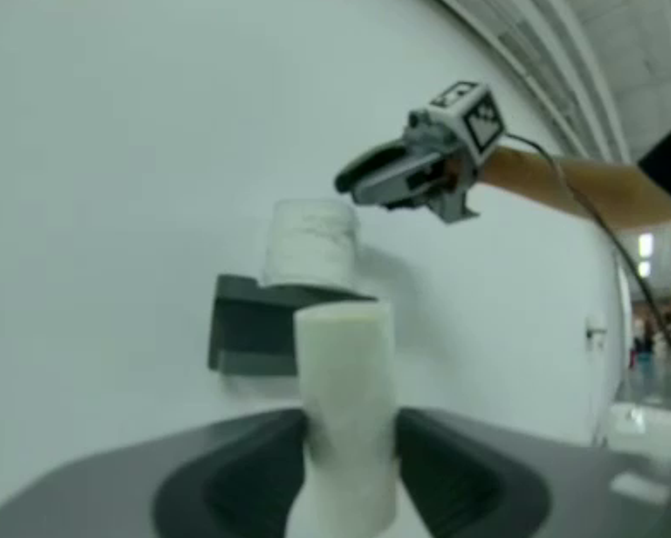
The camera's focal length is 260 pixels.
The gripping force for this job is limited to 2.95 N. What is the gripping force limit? 2.95 N
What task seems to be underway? Handling white cylinders with two grippers
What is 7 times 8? 56
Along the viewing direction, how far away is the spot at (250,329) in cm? 29.1
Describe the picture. A gripper holds a white cylinder in front of a pale surface, where another white cylinder sits by a dark grey block and an arm reaches in with a second gripper bearing black-and-white markers.
